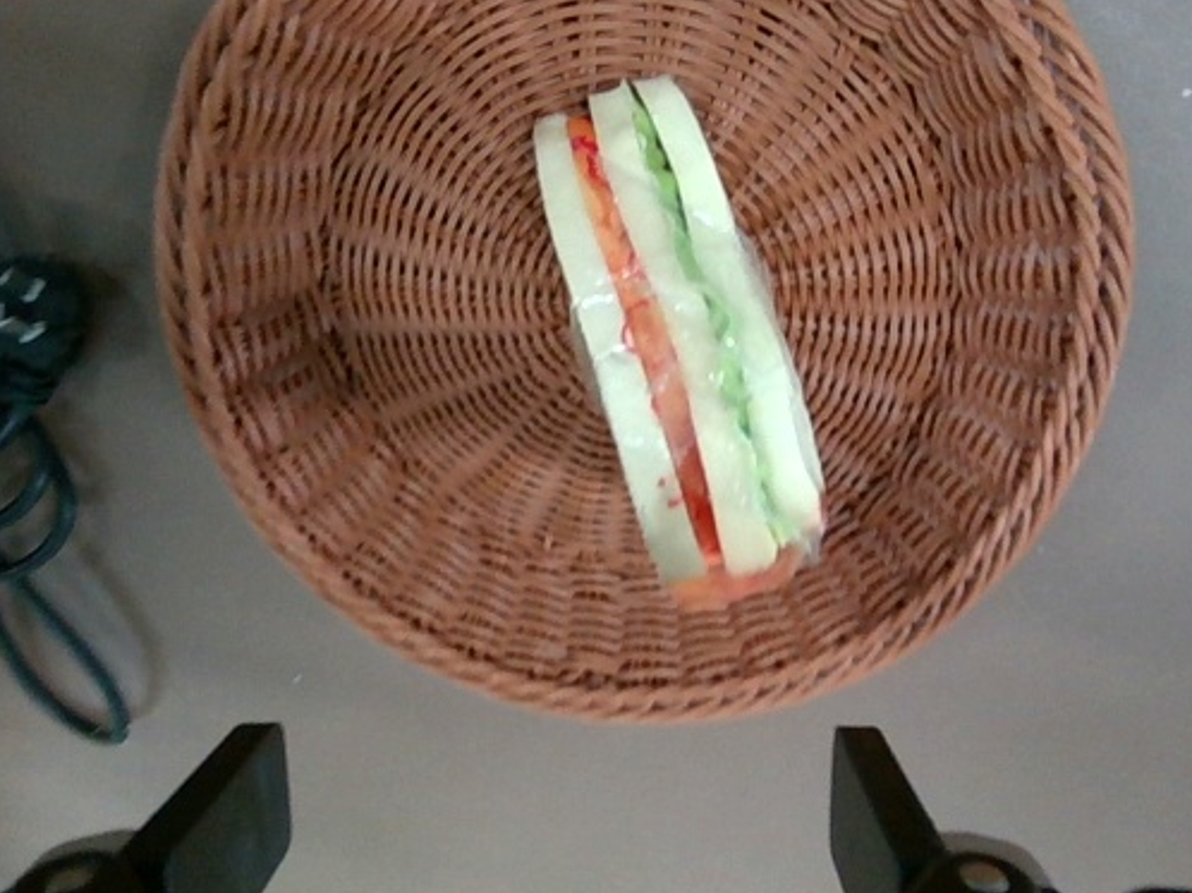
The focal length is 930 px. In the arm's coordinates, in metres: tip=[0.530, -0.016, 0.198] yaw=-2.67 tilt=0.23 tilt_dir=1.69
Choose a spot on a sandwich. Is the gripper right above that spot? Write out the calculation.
Sandwich: pixel (695, 379)
Spot straight below the gripper: (640, 386)
Offset right in the picture ≈ 0.021 m
Offset up in the picture ≈ 0.035 m
Picture right, in the arm's axes = (cos(yaw), sin(yaw)) = (cos(-2.67), sin(-2.67)) = (-0.891, -0.454)
Picture up, in the arm's axes = (-sin(yaw), cos(yaw)) = (0.454, -0.891)
Move = offset right * picture right + offset up * picture up = 0.021 * (-0.891, -0.454) + 0.035 * (0.454, -0.891) = (-0.003, -0.041) m
Goal = tip + move = (0.530, -0.016) + (-0.003, -0.041) = (0.527, -0.057) m
Length of the move = sqrt((-0.003)^2 + (-0.041)^2) = 0.041 m
Lined up (within 0.02 m)? 0.041 >= 0.02, so no
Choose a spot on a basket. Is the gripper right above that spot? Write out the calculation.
Basket: pixel (882, 63)
Spot straight below the gripper: (640, 386)
Offset right in the picture ≈ 0.076 m
Offset up in the picture ≈ 0.110 m
Picture right, in the arm's axes = (cos(yaw), sin(yaw)) = (cos(-2.67), sin(-2.67)) = (-0.891, -0.454)
Picture up, in the arm's axes = (-sin(yaw), cos(yaw)) = (0.454, -0.891)
Move = offset right * picture right + offset up * picture up = 0.076 * (-0.891, -0.454) + 0.110 * (0.454, -0.891) = (-0.018, -0.133) m
Goal = tip + move = (0.530, -0.016) + (-0.018, -0.133) = (0.512, -0.149) m
Length of the move = sqrt((-0.018)^2 + (-0.133)^2) = 0.134 m
Lined up (within 0.02 m)? 0.134 >= 0.02, so no
